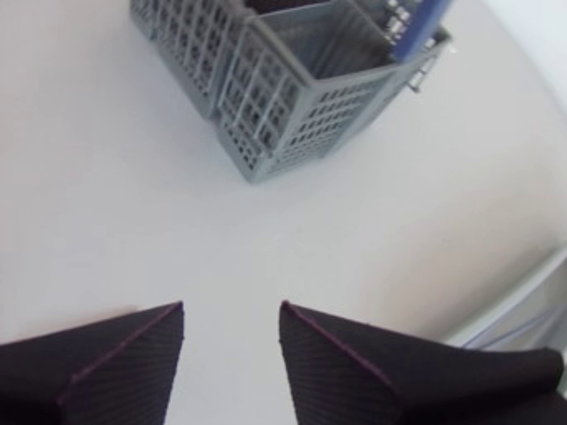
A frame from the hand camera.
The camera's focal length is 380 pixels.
Checking: how far is the spot at <85, 273> from the basket at <276, 96>? -> 15.8 cm
From the spot at <526, 230>, how far is the spot at <133, 238>? -> approx 39.9 cm
Please report the distance between the lens and the spot at <133, 238>. -> Roughly 22.9 cm.
What is the depth value of the basket at <276, 96>? -> Approximately 19.0 cm.
Depth of the spot at <417, 30> from the viewer? -> I'd say 17.3 cm.
